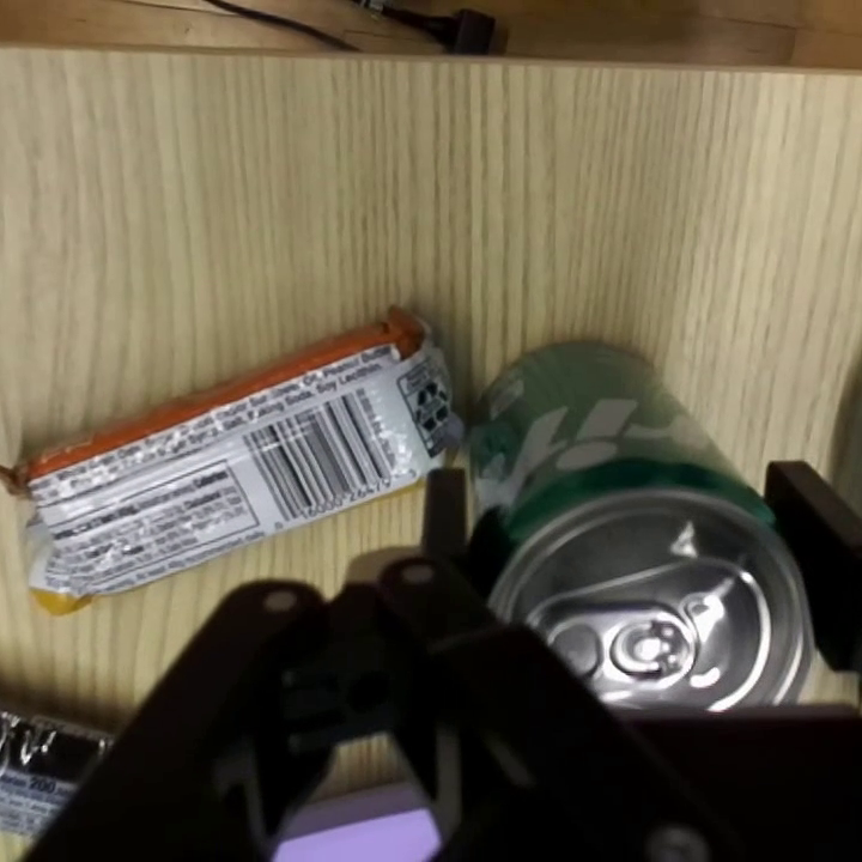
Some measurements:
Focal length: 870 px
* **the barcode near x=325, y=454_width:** 31 mm
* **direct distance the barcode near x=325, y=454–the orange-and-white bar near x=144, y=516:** 48 mm
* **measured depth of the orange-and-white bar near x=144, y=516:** 215 mm
